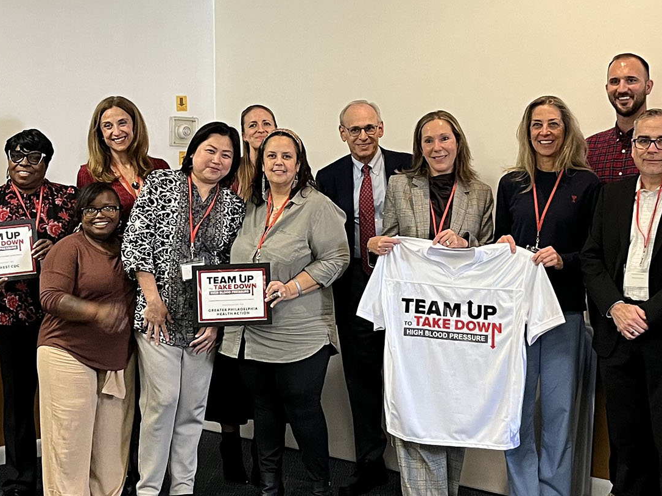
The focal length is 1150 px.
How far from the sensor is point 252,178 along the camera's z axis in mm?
4581

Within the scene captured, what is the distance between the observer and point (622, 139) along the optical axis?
15.3ft

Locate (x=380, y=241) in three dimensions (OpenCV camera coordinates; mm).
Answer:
(192, -25, 4500)

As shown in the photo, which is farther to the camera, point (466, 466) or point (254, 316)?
point (466, 466)

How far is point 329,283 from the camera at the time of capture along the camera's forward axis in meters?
4.46

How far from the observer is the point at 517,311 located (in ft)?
14.2

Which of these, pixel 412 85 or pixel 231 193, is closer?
pixel 231 193

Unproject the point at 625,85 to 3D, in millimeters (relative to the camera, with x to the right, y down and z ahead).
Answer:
(1165, -644, 4564)

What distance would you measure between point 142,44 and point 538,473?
3.15 m

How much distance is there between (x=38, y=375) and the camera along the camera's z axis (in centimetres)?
473

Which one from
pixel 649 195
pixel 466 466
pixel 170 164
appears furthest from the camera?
pixel 170 164

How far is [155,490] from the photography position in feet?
15.3

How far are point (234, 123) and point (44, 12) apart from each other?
127 centimetres

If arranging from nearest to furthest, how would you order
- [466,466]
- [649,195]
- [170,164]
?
1. [649,195]
2. [466,466]
3. [170,164]

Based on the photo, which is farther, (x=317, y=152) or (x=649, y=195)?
(x=317, y=152)

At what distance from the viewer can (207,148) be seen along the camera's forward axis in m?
4.48

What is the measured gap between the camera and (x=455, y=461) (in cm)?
456

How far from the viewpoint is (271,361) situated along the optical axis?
4.45 metres

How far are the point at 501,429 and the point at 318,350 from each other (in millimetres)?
755

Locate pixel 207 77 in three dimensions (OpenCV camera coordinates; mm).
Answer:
(-707, -975, 6538)

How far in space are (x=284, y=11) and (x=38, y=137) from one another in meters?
1.89

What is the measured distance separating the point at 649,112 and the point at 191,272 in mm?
1811

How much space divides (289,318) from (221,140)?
75 cm
